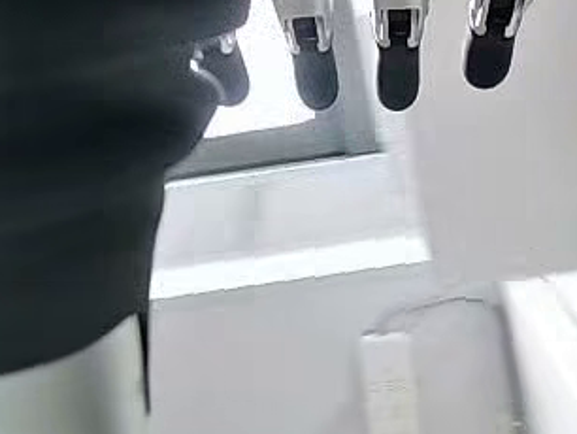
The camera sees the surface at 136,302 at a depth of 0.077 meters.
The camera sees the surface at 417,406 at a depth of 0.901 meters.
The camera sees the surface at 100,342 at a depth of 0.072 meters.
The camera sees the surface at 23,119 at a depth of 0.058 meters.
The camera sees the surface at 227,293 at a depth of 0.885 meters.
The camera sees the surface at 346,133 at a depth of 0.951 meters.
